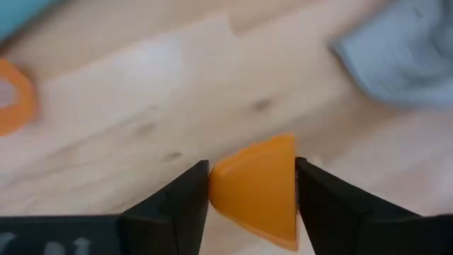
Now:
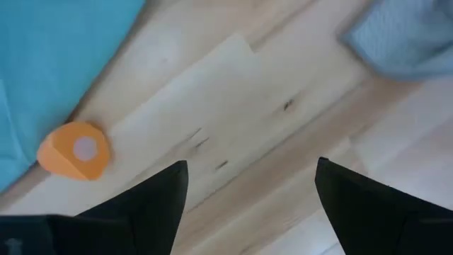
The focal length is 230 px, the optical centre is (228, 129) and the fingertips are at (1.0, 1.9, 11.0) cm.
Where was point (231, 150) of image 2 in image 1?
[187, 141]
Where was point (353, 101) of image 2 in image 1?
[333, 116]
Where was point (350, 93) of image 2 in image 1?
[330, 108]
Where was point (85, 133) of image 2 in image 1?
[5, 75]
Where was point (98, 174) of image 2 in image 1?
[11, 129]
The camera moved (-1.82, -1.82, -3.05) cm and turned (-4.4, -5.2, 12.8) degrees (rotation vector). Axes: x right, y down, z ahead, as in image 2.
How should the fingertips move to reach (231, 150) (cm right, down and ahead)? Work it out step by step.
Match in image 1: (187, 141)
Lens distortion: small
Without the rotation = (187, 141) rotated by (4.4, 5.2, -12.8) degrees = (210, 130)
Parallax in x = 210 - 231 = -21 px
Pixels from centre = 210 - 228 = -18 px
Depth = (focal length * move right - pixels from centre * move ahead) / parallax = (230 * (-1.82) - (-18) * (-3.05)) / (-21) = (-418.6 - 54.9) / (-21) = -473.5 / (-21) = 22.5 cm
Right of the camera = (x - centre x) * depth / focal length = (231 - 228) * 22.5 / 230 = 0.3 cm
Down from the camera = (y - centre y) * depth / focal length = (150 - 129) * 22.5 / 230 = 2.1 cm
From the fingertips = (right, down, depth) - fingertips = (0.3, 2.1, 22.5) - (1.0, 1.9, 11.0) = (-0.7, 0.2, 11.5) cm
Between the fingers? no
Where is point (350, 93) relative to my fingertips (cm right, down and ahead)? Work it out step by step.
Match in image 1: (330, 108)
Lens distortion: small
Without the rotation = (330, 108) rotated by (4.4, 5.2, -12.8) degrees = (348, 63)
Parallax in y = 63 - 93 = -30 px
Pixels from centre = 63 - 129 = -66 px
Depth = (focal length * move down - pixels from centre * move ahead) / parallax = (230 * (-1.82) - (-66) * (-3.05)) / (-30) = (-418.6 - 201.3) / (-30) = -619.9 / (-30) = 20.7 cm
Right of the camera = (x - centre x) * depth / focal length = (350 - 228) * 20.7 / 230 = 11.0 cm
Down from the camera = (y - centre y) * depth / focal length = (93 - 129) * 20.7 / 230 = -3.2 cm
From the fingertips = (right, down, depth) - fingertips = (11.0, -3.2, 20.7) - (1.0, 1.9, 11.0) = (10.0, -5.1, 9.7) cm
Between the fingers? no
